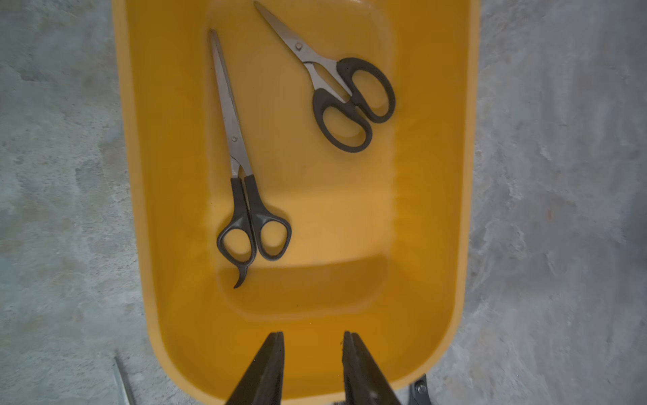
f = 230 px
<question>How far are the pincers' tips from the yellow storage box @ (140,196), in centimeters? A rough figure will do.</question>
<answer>~9 cm.</answer>
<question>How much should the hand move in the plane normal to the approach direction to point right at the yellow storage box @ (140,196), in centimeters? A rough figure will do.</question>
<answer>8 cm to the left / 5 cm up.</answer>
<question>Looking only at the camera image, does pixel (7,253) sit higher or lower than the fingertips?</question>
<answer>Higher.</answer>
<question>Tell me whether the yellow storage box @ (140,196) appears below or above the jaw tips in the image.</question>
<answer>Above.</answer>
